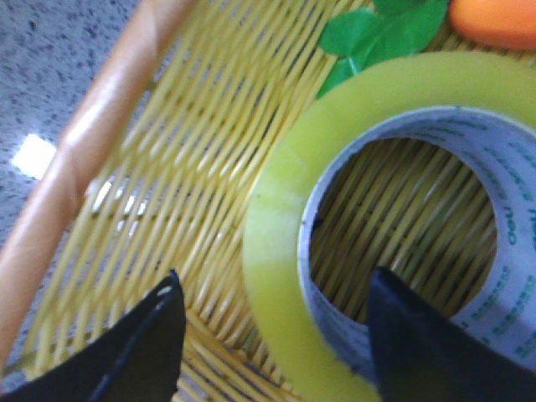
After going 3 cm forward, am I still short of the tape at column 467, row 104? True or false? False.
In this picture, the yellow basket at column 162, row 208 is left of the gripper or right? left
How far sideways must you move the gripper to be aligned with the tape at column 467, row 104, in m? right 0.054
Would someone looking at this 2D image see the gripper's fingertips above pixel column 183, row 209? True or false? False.
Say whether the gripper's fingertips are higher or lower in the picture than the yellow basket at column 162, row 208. Lower.
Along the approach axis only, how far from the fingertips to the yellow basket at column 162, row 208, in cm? 3.8
